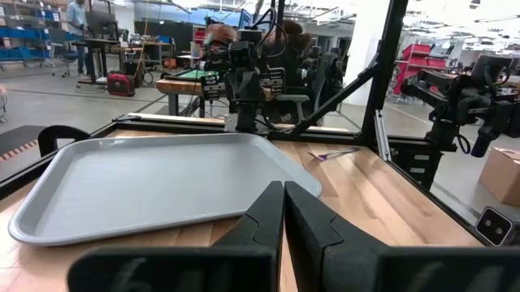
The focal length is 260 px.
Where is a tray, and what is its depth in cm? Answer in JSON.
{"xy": [122, 186], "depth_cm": 45.7}
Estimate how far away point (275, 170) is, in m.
0.572
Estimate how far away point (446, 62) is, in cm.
477.6
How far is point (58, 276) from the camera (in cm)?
27.7
